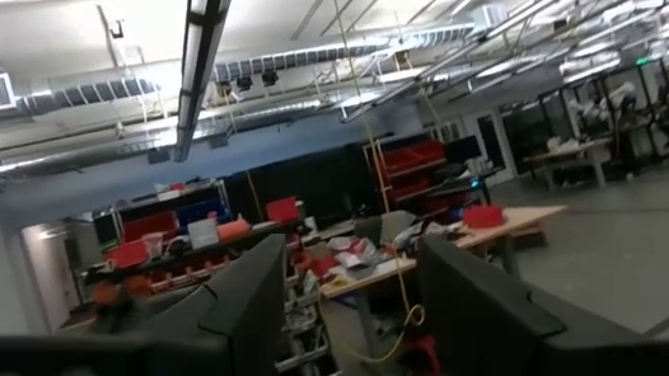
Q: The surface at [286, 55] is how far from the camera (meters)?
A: Close to 4.21 m.
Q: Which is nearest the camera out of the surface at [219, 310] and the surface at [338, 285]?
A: It looks like the surface at [219, 310] is nearer.
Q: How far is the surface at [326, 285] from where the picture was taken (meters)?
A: Around 2.46 m.
